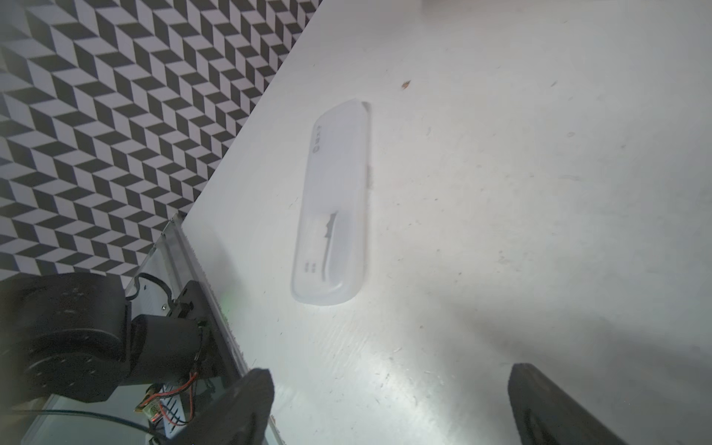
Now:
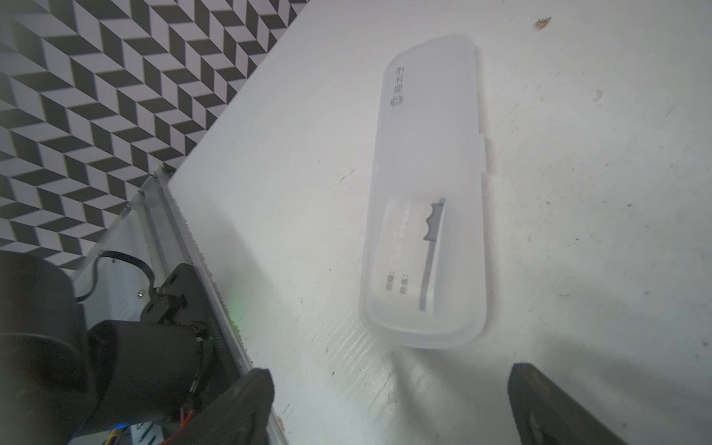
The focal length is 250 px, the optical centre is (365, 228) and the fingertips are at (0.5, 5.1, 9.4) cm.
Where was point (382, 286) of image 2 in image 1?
[302, 270]
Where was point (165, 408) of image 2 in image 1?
[179, 372]
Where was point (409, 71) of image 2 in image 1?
[324, 128]
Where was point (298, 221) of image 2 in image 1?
[262, 238]
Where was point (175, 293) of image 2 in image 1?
[186, 301]
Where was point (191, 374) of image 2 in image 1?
[195, 348]
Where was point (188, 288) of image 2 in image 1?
[194, 297]
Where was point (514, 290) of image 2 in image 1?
[375, 261]
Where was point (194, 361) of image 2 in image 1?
[197, 340]
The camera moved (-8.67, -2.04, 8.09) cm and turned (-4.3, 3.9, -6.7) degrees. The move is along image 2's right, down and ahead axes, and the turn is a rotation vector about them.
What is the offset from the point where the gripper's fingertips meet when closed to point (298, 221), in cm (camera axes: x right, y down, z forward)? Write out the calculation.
Same point in image 1: (262, 238)
Lens distortion: small
Without the rotation = (262, 238) rotated by (4.3, -3.9, 6.7) degrees = (242, 206)
Disparity in x = 242 - 298 = -56 px
Pixels from centre = 242 - 365 = -123 px
Depth = (focal length * move right - pixels from centre * move ahead) / disparity = (250 * (-8.67) - (-123) * 8.09) / (-56) = (-2167.5 - (-995.07)) / (-56) = -1172.43 / (-56) = 20.9 cm
Right of the camera = (x - centre x) * depth / focal length = (298 - 365) * 20.9 / 250 = -5.6 cm
Down from the camera = (y - centre y) * depth / focal length = (221 - 228) * 20.9 / 250 = -0.6 cm
From the fingertips = (right, down, depth) - fingertips = (-5.6, -0.6, 20.9) - (0.5, 5.1, 9.4) = (-6.1, -5.7, 11.5) cm
Is that point where the fingertips would close? no
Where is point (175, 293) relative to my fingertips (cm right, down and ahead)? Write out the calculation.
Same point in image 1: (186, 301)
Lens distortion: small
Without the rotation = (186, 301) rotated by (4.3, -3.9, 6.7) degrees = (156, 261)
Disparity in y = 261 - 293 = -32 px
Pixels from centre = 261 - 228 = 33 px
Depth = (focal length * move down - pixels from centre * move ahead) / disparity = (250 * (-2.04) - 33 * 8.09) / (-32) = (-510 - 266.97) / (-32) = -776.97 / (-32) = 24.3 cm
Right of the camera ~ -18.6 cm
Down from the camera ~ 6.0 cm
From the fingertips = (right, down, depth) - fingertips = (-18.6, 6.0, 24.3) - (0.5, 5.1, 9.4) = (-19.1, 0.9, 14.9) cm
Is that point where the fingertips would close? no
